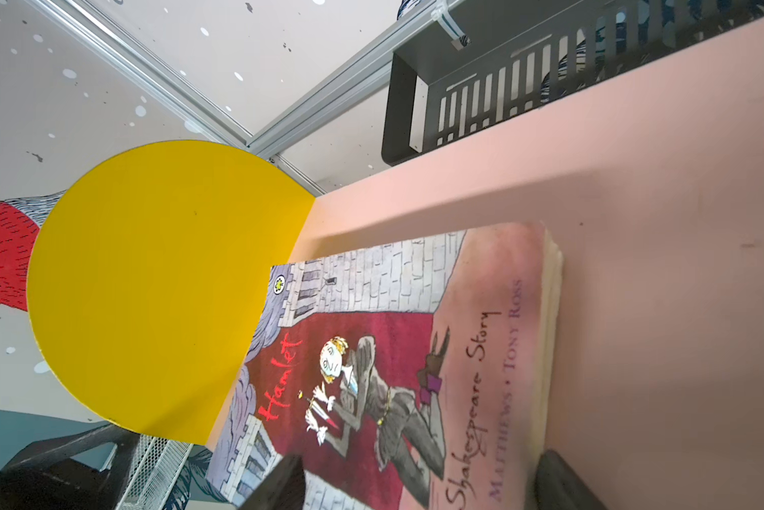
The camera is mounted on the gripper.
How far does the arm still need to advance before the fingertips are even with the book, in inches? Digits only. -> 1.8
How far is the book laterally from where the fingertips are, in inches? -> left: 0.4
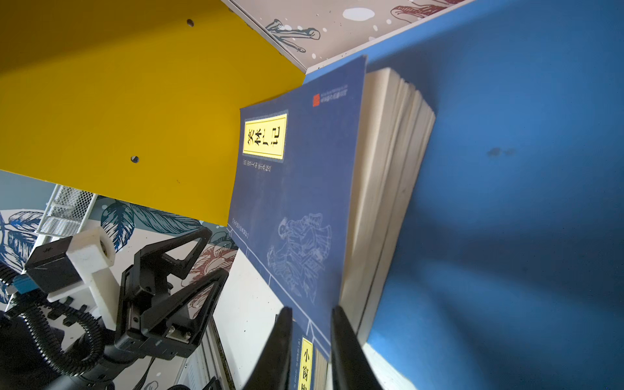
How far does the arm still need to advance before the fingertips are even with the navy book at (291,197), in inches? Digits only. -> 2.5
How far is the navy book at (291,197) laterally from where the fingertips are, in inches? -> left: 0.4
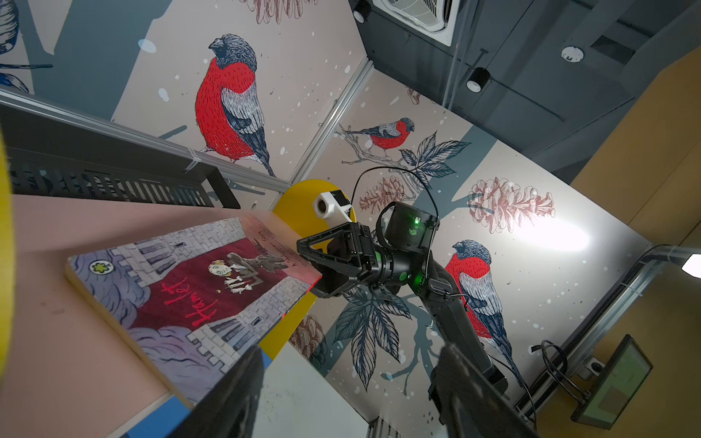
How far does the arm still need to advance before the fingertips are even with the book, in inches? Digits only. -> 4.2
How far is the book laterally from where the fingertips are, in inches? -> left: 5.3
